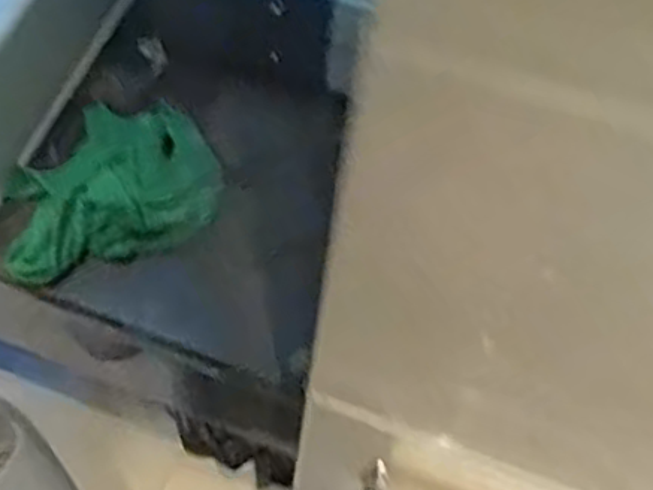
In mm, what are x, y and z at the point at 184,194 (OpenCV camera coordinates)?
(-116, -40, 751)

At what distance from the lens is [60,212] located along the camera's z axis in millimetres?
721

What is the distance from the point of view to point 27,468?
1.984 ft

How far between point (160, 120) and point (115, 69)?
0.266ft

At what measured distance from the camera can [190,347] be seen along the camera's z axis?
71.8 cm

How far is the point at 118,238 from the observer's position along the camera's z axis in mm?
727

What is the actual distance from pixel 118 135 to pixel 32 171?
7.7cm

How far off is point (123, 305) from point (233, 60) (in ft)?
0.81

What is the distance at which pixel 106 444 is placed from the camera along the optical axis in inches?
50.56

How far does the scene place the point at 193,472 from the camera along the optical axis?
1282 millimetres

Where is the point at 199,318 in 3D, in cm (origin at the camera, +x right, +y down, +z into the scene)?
(-10.0, 5.8, 72.4)

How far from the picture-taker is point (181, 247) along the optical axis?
2.420 ft

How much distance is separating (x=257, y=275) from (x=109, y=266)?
116mm

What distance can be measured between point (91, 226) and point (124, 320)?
0.08 meters

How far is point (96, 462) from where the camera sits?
1275mm

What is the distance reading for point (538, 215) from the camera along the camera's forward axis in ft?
2.85

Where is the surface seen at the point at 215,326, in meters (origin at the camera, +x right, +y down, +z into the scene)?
(-0.087, 0.063, 0.723)
